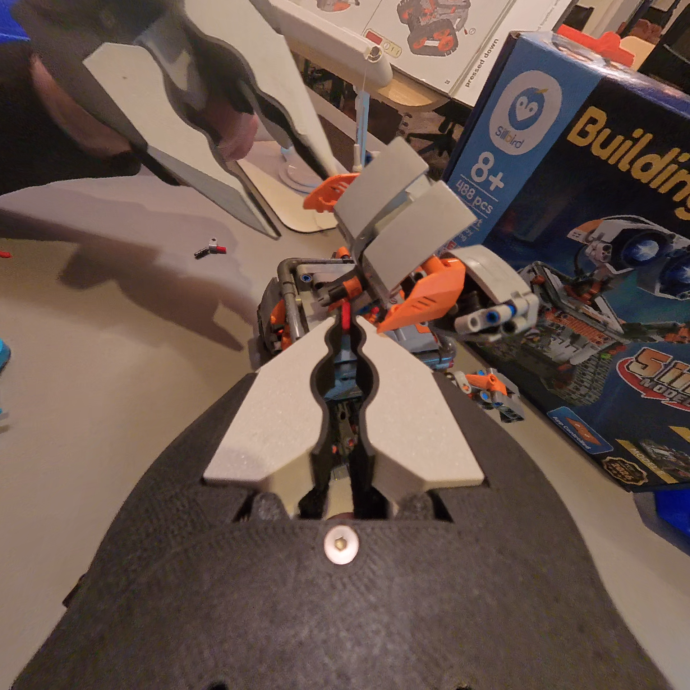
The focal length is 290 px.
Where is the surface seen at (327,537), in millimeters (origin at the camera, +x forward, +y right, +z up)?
(51, -3, -34)

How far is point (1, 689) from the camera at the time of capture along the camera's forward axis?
139 millimetres

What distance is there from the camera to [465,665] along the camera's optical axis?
3.8 centimetres

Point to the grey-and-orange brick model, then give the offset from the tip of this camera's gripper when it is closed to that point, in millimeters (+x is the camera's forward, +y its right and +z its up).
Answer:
(377, 276), offset (-30, 13, 14)

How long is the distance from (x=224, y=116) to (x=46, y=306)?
8.71 inches

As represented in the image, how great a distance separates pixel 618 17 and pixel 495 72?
19.911 ft

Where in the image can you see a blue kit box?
[582,231]

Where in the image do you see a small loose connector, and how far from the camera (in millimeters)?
[211,248], 320 millimeters

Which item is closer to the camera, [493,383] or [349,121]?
[493,383]

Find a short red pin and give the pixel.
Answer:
(345, 314)

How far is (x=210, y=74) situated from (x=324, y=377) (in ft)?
0.576

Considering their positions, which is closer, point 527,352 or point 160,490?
point 160,490

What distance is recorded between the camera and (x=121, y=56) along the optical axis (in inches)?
4.85

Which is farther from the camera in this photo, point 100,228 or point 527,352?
point 100,228

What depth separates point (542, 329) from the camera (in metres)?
0.259

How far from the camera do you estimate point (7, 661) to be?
5.65 inches

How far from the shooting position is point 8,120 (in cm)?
20.9

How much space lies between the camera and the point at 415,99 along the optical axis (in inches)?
10.69

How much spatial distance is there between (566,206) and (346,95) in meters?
2.733

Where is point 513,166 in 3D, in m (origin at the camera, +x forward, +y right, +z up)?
(0.218, 0.127, 0.135)

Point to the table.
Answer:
(112, 373)

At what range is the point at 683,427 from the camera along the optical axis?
0.710 ft
